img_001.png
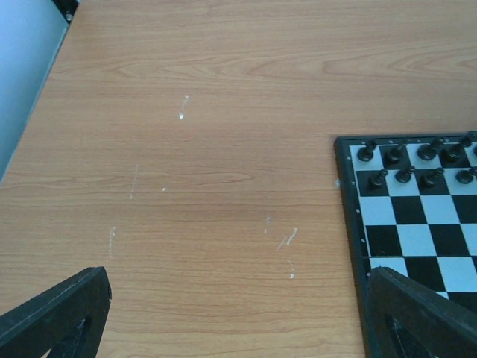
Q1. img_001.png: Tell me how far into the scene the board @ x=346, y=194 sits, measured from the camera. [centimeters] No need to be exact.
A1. Around 32 cm

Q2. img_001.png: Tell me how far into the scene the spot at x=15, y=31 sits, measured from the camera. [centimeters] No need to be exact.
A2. Around 45 cm

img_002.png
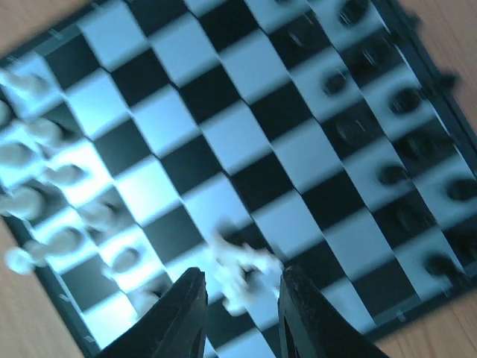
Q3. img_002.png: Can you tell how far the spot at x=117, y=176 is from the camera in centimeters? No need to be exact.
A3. Around 18 cm

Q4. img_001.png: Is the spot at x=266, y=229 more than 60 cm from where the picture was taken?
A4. No

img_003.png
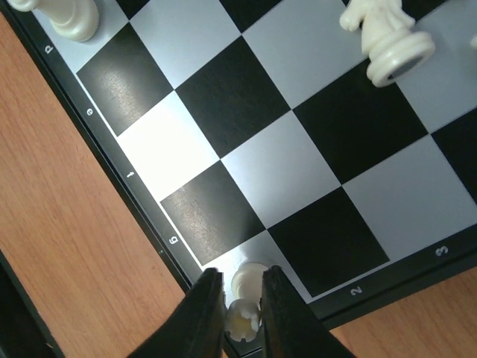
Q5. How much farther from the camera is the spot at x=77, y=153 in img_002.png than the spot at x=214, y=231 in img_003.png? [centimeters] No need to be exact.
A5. 7 cm

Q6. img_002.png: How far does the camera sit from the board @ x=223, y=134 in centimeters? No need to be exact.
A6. Around 18 cm

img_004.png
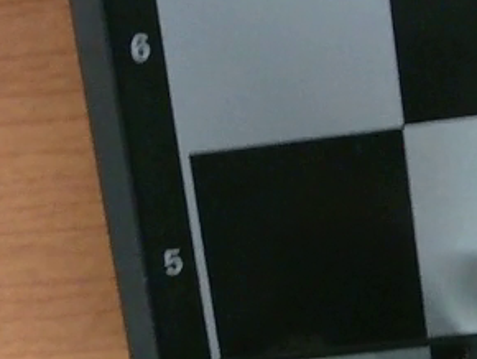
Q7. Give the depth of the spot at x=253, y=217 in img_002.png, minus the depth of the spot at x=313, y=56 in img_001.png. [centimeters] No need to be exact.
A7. -25 cm

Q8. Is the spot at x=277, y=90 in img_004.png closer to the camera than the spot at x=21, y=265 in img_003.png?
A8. Yes

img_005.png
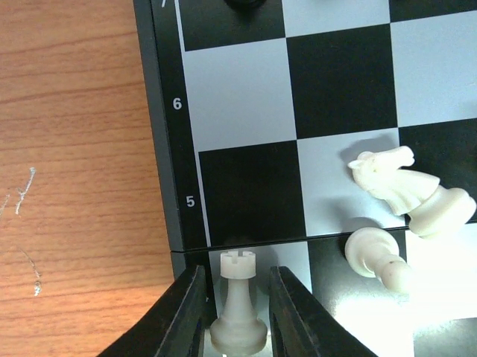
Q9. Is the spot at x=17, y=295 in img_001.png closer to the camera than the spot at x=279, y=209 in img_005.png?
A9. No

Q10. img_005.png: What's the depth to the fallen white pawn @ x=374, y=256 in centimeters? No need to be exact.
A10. Around 8 cm

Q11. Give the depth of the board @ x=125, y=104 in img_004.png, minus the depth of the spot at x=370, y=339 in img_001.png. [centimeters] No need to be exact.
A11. -16 cm

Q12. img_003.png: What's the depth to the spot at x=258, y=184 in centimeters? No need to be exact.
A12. Around 11 cm

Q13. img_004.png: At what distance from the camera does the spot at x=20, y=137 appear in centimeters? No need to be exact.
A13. Around 12 cm

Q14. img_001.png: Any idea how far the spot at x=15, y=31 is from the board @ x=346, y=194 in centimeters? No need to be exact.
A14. Around 55 cm

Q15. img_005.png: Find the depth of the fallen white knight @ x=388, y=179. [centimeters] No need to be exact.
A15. Around 8 cm

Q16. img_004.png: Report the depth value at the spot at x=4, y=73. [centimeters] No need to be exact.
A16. Around 12 cm

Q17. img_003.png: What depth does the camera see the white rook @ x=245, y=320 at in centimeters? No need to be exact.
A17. Around 9 cm

